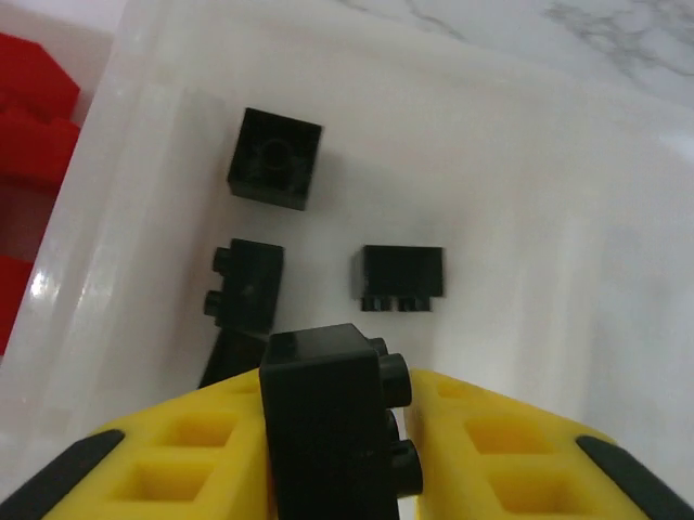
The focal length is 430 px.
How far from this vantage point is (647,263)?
0.683ft

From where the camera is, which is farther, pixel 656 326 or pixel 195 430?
pixel 656 326

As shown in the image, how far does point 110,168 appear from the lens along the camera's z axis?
10.5 cm

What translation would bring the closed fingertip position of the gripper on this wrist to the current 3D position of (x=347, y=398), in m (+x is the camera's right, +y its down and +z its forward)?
(-0.001, -0.007, -0.026)

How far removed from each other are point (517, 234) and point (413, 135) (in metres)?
0.07

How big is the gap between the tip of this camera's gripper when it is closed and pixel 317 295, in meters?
0.09

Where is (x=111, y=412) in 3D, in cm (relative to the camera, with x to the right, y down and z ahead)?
(-6.2, 4.1, 11.2)

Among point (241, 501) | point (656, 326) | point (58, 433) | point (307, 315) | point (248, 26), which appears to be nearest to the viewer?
point (241, 501)

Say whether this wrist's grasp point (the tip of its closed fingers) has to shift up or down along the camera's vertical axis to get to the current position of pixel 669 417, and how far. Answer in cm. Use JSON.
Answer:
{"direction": "down", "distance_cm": 4.6}

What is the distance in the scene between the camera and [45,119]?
165mm

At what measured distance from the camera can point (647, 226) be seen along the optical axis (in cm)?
21.1

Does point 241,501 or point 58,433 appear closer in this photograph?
point 241,501

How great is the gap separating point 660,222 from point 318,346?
0.707 ft

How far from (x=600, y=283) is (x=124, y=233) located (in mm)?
204

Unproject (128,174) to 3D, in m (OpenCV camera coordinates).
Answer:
(-0.055, -0.021, 0.106)

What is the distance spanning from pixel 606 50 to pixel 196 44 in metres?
0.22

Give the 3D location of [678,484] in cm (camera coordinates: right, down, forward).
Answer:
(15.4, 10.5, 19.5)

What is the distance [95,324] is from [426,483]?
0.267 ft

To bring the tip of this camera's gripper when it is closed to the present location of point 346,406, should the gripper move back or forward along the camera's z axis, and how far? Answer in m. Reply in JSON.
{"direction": "back", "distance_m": 0.026}

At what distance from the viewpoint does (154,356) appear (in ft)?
0.47

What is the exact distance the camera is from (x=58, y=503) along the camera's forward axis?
5.0 centimetres

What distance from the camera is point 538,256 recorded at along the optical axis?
0.20 meters

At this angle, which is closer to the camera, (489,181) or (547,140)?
(547,140)

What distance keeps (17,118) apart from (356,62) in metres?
0.12

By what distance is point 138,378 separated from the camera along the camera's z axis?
5.02 inches

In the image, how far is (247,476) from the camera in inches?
2.34

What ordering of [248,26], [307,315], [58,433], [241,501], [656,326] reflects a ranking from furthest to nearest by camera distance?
[656,326], [307,315], [248,26], [58,433], [241,501]
